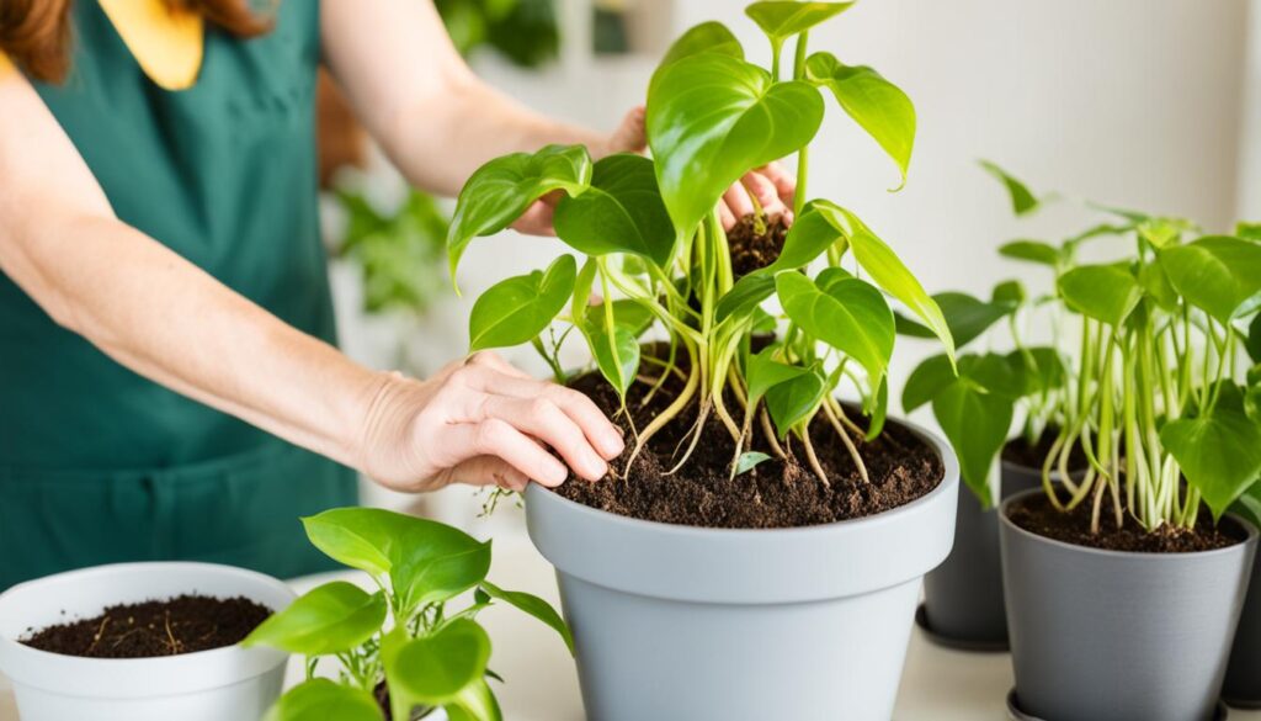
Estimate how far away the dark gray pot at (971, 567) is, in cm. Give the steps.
Edge pixels: (1001, 461), (965, 649)
True size: about 13.9 cm
Size in pixels = sqrt((1001 - 965)^2 + (649 - 461)^2) = 191 px
Focal length: about 1340 px
Depth = focal length * true size / size in pixels = 1340 * 13.9 / 191 = 97.5 cm
